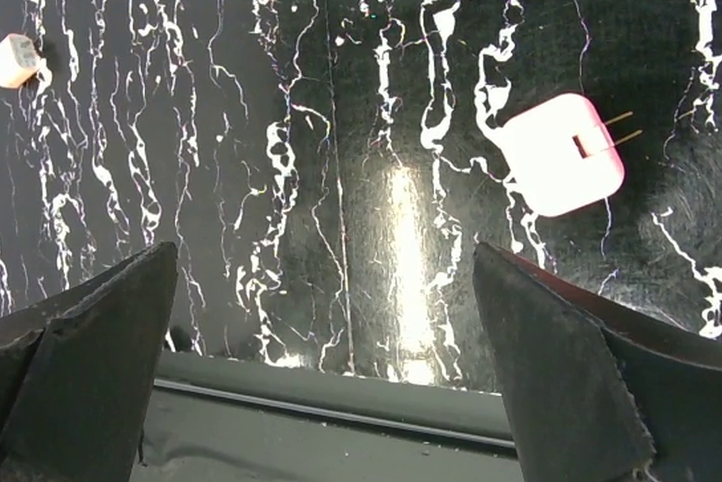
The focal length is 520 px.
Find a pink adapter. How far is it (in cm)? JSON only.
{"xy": [563, 156], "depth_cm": 30.5}
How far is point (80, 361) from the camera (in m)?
0.093
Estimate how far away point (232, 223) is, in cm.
45.0
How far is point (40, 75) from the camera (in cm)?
56.3
